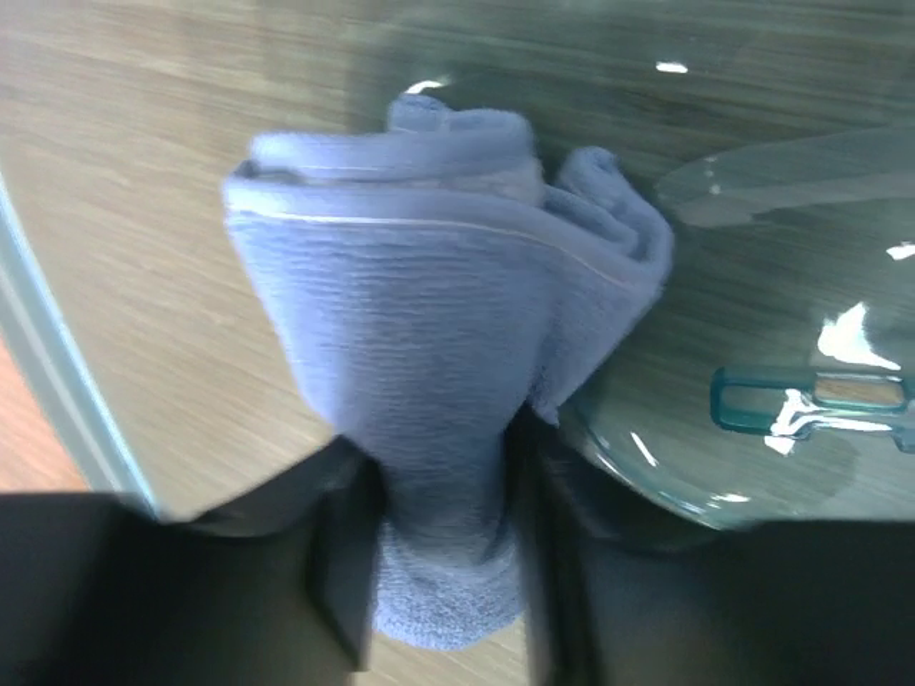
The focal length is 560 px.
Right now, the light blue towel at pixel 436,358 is 5.1 centimeters from the gripper tips.
